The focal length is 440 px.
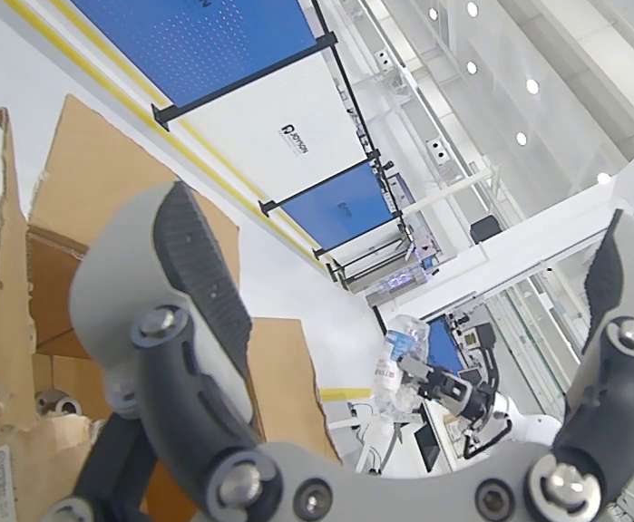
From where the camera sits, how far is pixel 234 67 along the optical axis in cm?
249.8

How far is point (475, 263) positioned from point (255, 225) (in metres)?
3.115

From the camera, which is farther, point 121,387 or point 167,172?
point 167,172

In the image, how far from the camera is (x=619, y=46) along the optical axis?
4.321 metres

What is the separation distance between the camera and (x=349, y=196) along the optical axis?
13.147 ft

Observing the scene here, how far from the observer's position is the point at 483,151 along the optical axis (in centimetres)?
696.5

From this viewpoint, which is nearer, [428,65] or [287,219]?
[287,219]

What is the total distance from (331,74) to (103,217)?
2591 millimetres

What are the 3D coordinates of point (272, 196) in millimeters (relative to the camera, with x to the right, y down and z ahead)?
(-370, -545, 3740)

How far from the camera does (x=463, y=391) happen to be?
0.661 m

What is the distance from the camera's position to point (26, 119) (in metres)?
1.672

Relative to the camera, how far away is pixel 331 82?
109.14 inches

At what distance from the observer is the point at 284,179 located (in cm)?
357.0

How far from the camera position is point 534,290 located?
21.245 feet

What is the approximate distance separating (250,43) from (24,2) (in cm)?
100.7

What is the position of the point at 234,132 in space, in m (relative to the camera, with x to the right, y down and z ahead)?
(-0.561, -0.866, 2.987)

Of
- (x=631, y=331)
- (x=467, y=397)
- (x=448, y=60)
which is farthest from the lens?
(x=448, y=60)

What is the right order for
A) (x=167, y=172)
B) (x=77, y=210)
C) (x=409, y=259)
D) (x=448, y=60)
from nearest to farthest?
(x=77, y=210) → (x=167, y=172) → (x=409, y=259) → (x=448, y=60)

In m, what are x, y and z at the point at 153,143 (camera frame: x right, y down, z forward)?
(-0.922, -0.666, 2.572)

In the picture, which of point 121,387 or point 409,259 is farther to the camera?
point 409,259

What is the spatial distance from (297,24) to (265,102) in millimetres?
595

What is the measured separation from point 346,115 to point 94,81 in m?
1.570

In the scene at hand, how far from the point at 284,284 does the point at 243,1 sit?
215.6 centimetres
